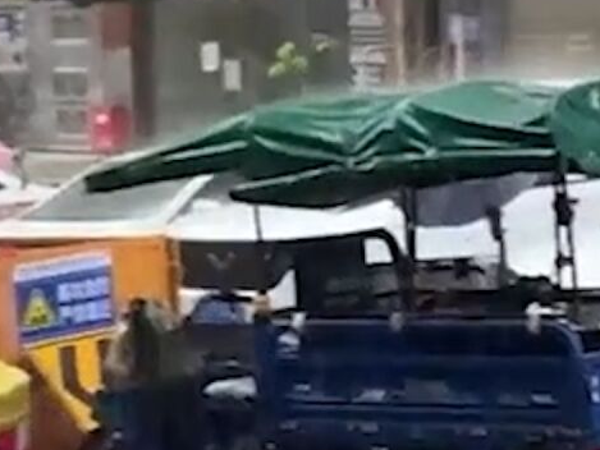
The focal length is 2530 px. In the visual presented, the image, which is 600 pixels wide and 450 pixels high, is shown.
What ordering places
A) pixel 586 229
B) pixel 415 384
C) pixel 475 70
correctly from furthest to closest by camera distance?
1. pixel 475 70
2. pixel 586 229
3. pixel 415 384

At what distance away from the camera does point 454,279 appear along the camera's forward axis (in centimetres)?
1080

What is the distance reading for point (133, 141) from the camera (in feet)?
89.9

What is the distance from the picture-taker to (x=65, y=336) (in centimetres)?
1170

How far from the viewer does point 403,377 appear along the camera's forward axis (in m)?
9.43

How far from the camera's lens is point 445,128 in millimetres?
9507

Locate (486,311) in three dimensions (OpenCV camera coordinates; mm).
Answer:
(743, 344, 10079)

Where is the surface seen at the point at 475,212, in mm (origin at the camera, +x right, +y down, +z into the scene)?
(790, -55, 11426)

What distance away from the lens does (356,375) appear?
9551 millimetres

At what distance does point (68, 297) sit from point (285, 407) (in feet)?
7.54

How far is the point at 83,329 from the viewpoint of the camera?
38.7 feet

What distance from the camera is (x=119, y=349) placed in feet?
35.2

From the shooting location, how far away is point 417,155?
9.52m

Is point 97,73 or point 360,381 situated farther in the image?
point 97,73

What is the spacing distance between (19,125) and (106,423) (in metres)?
18.0

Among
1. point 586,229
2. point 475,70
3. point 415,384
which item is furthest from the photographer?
point 475,70

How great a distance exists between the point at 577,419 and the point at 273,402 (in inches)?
53.7

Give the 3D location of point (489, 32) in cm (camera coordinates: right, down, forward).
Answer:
(187, -191, 2501)

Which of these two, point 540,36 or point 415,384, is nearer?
point 415,384

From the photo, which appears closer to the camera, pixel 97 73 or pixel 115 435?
pixel 115 435

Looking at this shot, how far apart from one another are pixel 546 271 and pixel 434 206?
1.74 metres

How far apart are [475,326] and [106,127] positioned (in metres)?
18.6

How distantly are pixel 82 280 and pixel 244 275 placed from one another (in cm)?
193
